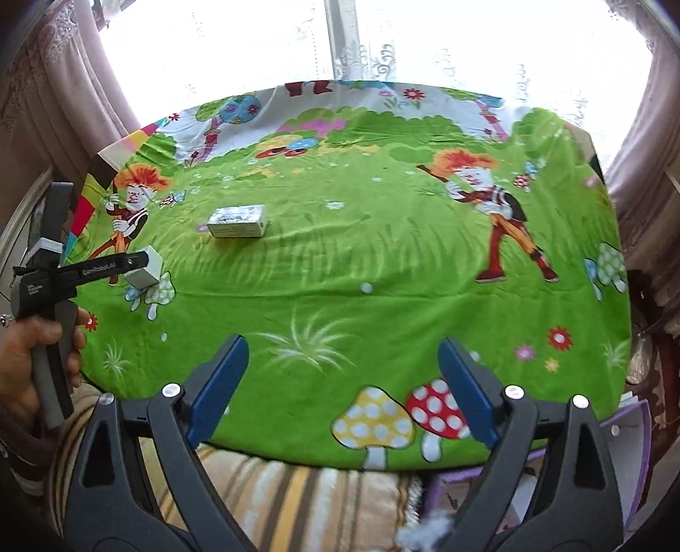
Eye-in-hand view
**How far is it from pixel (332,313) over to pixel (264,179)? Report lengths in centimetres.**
around 24.7 centimetres

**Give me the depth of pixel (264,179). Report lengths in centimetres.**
around 37.3 centimetres

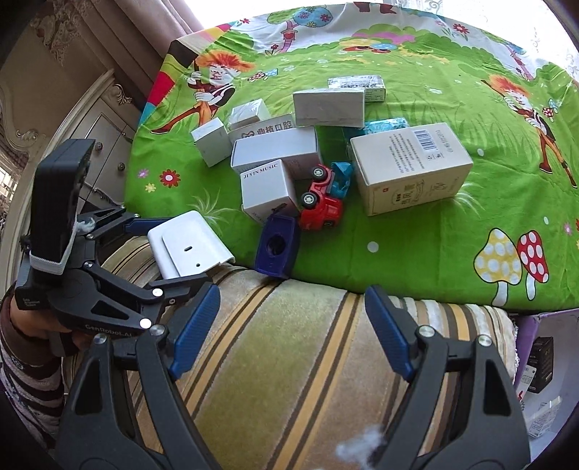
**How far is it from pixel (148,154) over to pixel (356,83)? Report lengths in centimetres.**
around 32.2 centimetres

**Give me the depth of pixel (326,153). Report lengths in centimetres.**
around 23.0 centimetres

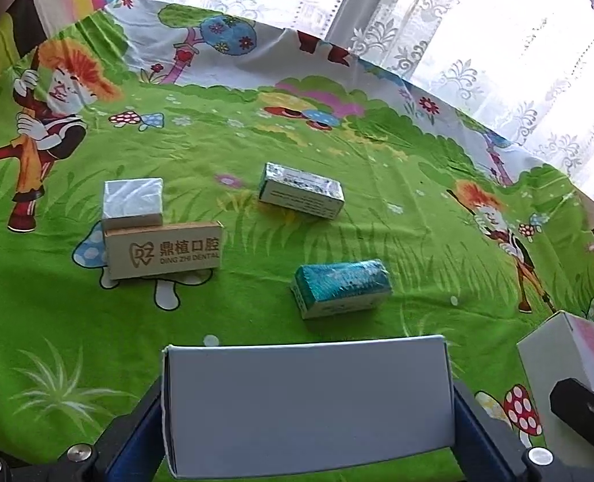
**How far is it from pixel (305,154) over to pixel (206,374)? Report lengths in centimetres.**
around 34.2 centimetres

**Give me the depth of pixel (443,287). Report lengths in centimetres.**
around 32.3 centimetres

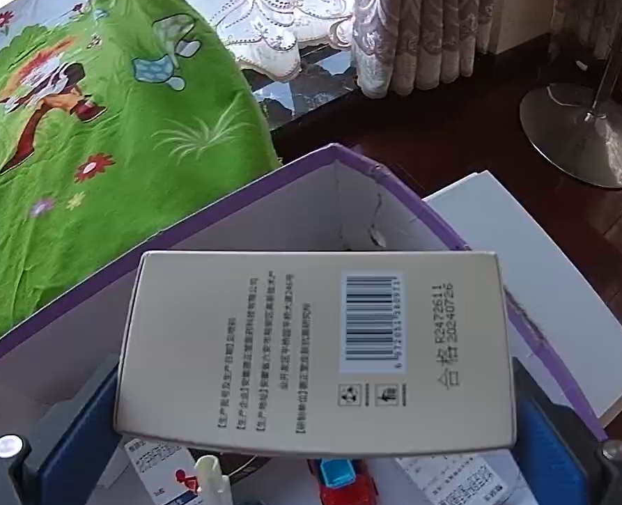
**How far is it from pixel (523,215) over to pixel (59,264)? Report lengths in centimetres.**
around 37.1 centimetres

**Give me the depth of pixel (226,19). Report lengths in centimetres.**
around 85.2 centimetres

